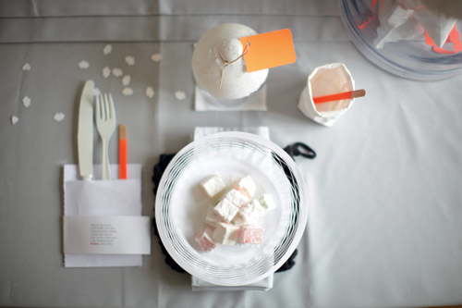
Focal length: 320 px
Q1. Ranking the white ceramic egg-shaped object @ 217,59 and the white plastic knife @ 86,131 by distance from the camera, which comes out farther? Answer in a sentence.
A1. Of the pair the white ceramic egg-shaped object @ 217,59 and the white plastic knife @ 86,131, the one farther out is the white plastic knife.

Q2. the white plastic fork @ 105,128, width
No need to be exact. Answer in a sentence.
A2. Measured across, the white plastic fork @ 105,128 comes to 2 cm.

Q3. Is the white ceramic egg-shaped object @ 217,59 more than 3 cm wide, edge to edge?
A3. yes

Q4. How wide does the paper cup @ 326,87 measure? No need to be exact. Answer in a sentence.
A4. The paper cup @ 326,87 is approximately 6 cm in width.

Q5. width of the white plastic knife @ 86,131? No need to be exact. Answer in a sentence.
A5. To grasp the white plastic knife @ 86,131, the gripper must open about 2 cm.

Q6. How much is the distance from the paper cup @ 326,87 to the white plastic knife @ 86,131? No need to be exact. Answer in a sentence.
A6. In the real scene, the paper cup @ 326,87 and the white plastic knife @ 86,131 are separated by 30 cm, point to point.

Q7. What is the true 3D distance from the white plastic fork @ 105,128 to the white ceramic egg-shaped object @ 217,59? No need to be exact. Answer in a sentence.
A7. The white plastic fork @ 105,128 and the white ceramic egg-shaped object @ 217,59 sit about 18 cm from each other.

